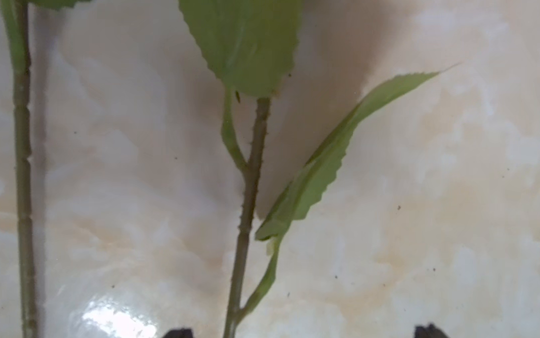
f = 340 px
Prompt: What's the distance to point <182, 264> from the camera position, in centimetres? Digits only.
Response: 14.3

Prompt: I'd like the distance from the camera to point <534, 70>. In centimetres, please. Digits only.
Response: 15.9

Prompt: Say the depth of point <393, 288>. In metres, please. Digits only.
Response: 0.159

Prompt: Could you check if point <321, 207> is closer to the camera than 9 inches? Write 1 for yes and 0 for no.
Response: 1

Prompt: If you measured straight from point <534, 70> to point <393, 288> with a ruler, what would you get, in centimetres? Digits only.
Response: 12.6

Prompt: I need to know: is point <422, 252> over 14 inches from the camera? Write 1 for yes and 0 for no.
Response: 0

